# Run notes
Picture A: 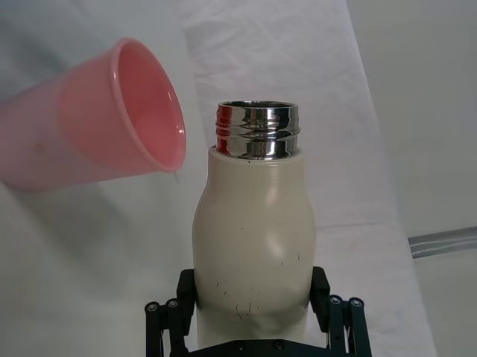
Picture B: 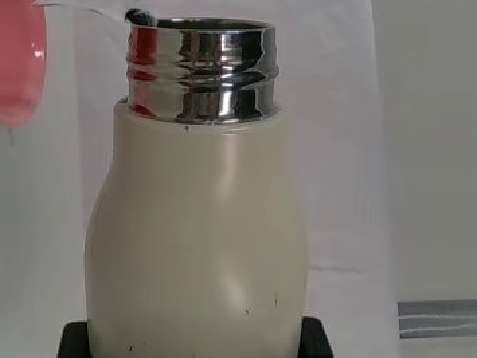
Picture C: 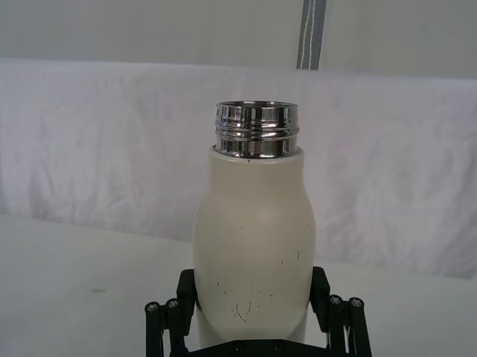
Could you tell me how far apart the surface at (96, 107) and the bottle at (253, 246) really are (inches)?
21.9 inches
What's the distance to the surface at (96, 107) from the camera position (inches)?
22.6 inches
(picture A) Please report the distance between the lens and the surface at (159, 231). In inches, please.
11.6 inches
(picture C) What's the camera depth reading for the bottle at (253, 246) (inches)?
5.3 inches
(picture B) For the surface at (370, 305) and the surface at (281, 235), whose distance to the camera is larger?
The surface at (370, 305)
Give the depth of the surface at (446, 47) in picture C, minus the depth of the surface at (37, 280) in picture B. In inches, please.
10.9 inches
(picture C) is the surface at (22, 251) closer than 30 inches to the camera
Yes
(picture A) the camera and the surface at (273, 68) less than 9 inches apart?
No
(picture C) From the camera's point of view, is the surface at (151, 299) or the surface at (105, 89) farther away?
The surface at (105, 89)
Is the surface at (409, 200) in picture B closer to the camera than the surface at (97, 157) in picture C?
No
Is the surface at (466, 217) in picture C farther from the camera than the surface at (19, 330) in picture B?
Yes
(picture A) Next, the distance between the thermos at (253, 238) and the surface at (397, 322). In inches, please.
20.4 inches
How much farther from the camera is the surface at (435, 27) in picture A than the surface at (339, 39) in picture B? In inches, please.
6.7 inches
